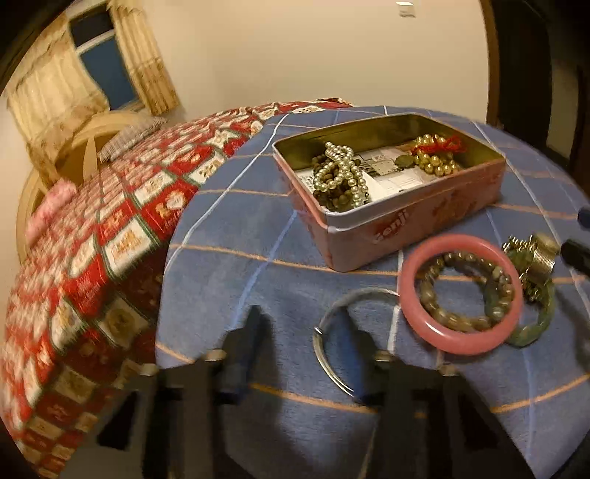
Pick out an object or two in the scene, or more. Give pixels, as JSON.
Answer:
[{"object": "pink bangle", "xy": [457, 241]}, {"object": "thin silver bangle", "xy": [318, 349]}, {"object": "bead bracelet", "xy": [460, 320]}, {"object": "green bangle", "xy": [542, 324]}, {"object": "watch", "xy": [542, 254]}]

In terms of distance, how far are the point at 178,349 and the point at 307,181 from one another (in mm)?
197

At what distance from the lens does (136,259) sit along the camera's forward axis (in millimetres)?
259

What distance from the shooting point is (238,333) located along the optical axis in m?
0.096

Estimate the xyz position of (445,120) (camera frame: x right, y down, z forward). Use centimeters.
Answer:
(28.3, -25.5, 30.7)

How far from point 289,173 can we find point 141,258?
242 millimetres

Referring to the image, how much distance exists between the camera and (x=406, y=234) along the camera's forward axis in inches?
5.58

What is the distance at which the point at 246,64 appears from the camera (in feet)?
4.621

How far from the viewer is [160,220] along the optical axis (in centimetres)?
28.6

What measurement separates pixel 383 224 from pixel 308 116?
12.96 inches

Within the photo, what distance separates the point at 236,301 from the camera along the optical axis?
13.9cm

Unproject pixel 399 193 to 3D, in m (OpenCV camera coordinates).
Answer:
(0.059, -0.035, 0.119)

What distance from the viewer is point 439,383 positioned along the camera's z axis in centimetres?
6.0

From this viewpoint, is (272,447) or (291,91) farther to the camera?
(291,91)

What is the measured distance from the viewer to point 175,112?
5.603ft

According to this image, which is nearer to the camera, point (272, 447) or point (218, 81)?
point (272, 447)

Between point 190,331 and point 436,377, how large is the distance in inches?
5.31

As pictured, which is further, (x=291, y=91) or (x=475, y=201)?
(x=291, y=91)
